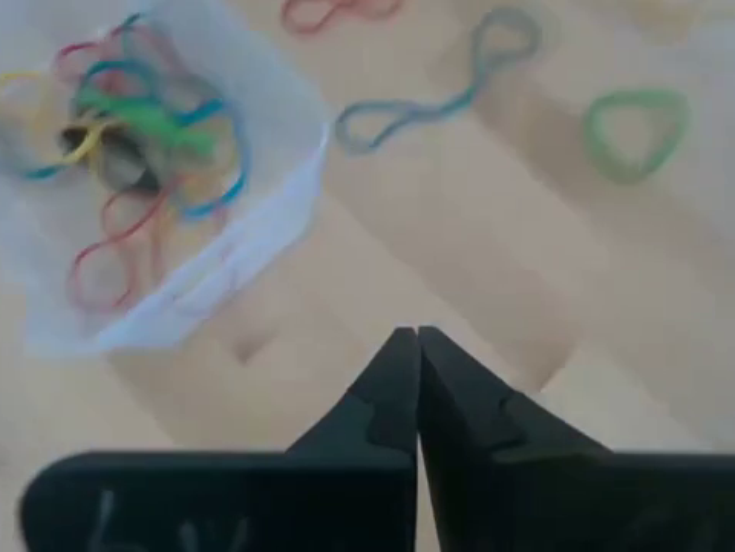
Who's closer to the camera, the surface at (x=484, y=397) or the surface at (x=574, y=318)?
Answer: surface at (x=484, y=397)
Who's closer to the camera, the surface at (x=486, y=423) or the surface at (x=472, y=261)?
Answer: surface at (x=486, y=423)
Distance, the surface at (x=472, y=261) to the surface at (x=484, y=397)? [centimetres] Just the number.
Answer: 19.9
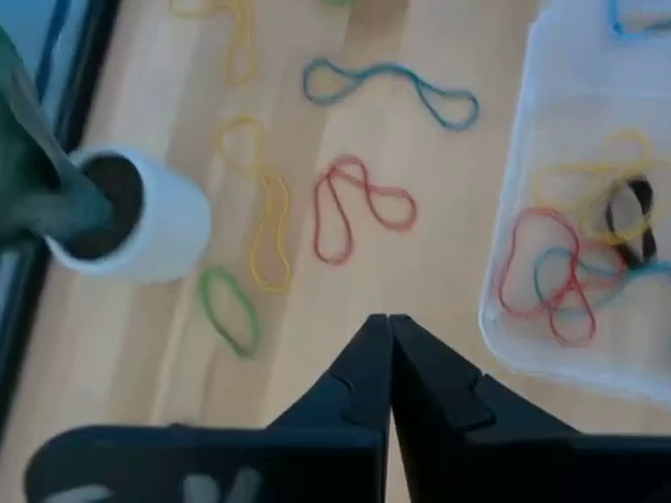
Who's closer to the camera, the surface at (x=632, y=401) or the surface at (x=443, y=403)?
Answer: surface at (x=443, y=403)
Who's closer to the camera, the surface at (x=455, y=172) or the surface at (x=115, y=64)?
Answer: surface at (x=455, y=172)
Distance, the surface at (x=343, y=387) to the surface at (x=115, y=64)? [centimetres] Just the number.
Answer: 46.3
